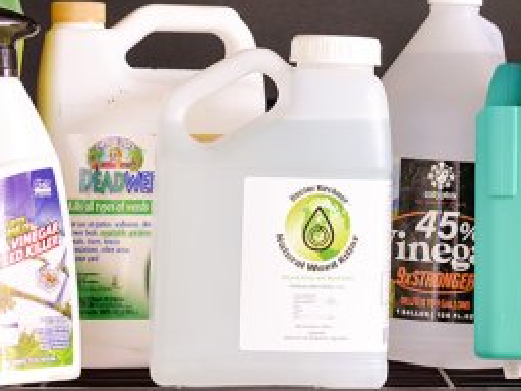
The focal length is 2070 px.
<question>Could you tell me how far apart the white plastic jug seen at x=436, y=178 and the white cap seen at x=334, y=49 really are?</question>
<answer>0.14 m</answer>
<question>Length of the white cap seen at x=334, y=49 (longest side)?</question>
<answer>0.06 m</answer>
